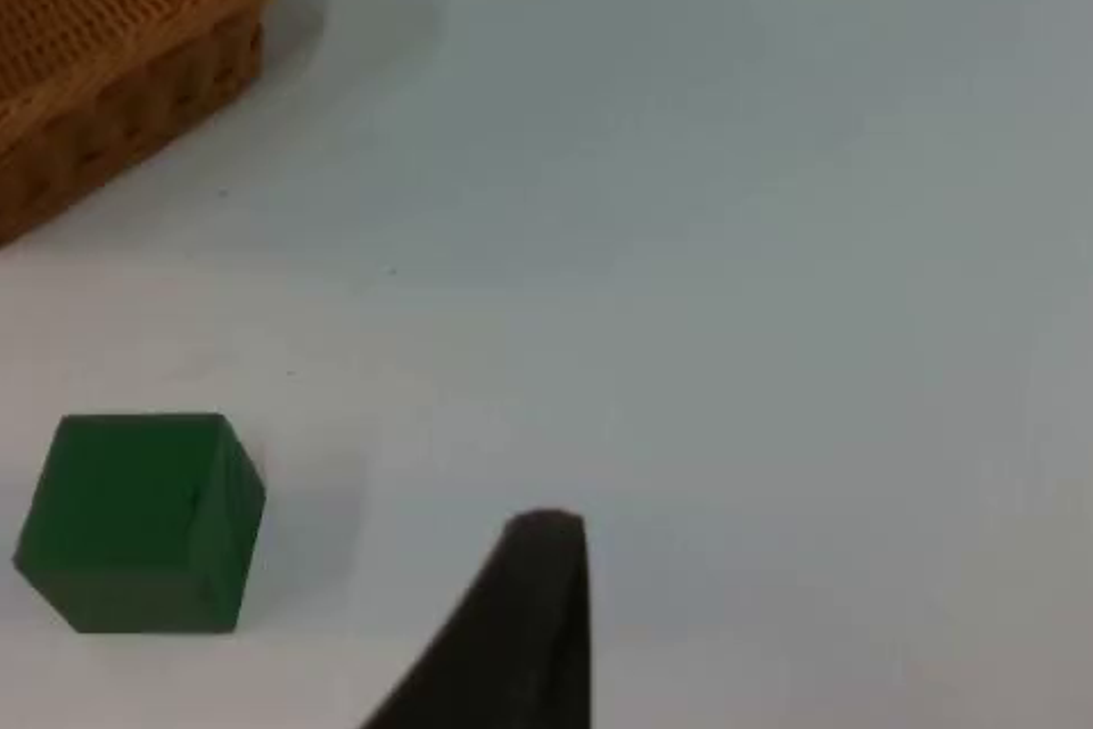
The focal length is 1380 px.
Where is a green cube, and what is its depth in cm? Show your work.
Position in the image: (137, 538)
Edges: (26, 523), (258, 523)
Size in the image = 258 - 26 = 232 px
True size ≈ 6.7 cm
Distance = focal length * true size / size in the image = 1380 * 6.7 / 232 = 39.9 cm
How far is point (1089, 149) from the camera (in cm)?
52.0
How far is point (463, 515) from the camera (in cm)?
43.9
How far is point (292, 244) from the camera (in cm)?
51.8
